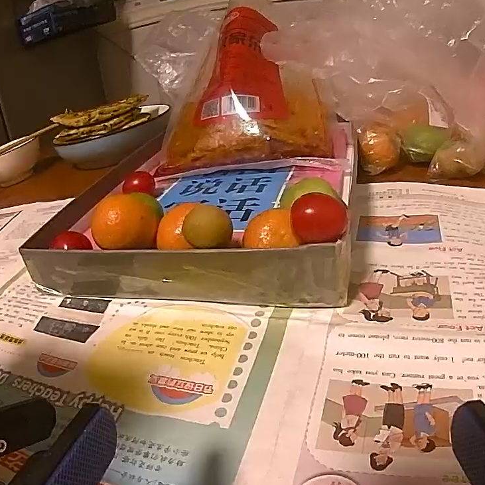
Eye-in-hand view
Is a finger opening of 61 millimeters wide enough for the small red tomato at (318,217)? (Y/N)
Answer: Y
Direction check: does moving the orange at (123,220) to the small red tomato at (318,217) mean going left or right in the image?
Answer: right
